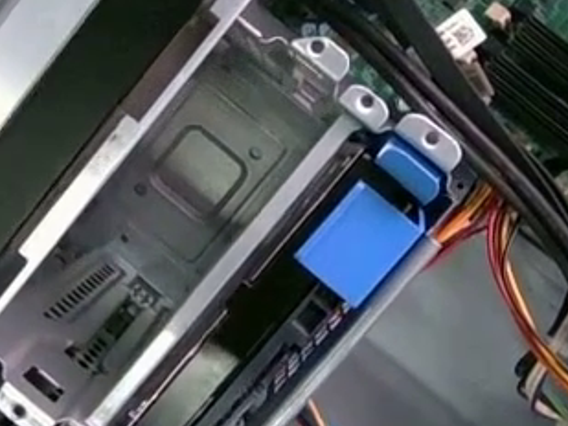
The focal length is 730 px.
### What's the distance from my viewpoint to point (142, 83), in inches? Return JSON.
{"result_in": 6.7}

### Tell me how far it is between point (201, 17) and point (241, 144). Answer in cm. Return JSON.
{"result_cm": 17.0}

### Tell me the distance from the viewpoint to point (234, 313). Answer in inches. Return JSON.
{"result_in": 7.6}

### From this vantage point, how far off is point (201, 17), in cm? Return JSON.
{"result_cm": 17.1}

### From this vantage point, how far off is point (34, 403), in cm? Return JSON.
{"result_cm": 19.3}

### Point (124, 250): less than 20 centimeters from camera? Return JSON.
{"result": false}

